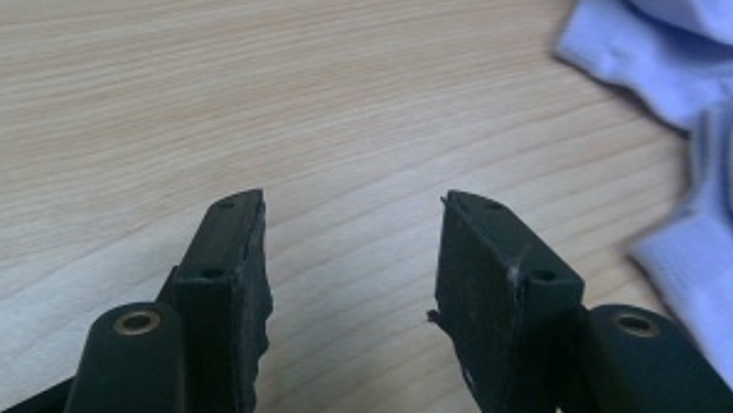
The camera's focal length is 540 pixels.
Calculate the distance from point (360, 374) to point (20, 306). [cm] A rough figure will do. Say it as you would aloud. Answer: eight centimetres
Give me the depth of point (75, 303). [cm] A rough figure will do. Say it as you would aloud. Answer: twelve centimetres
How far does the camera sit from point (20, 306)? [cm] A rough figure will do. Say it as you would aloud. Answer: eleven centimetres
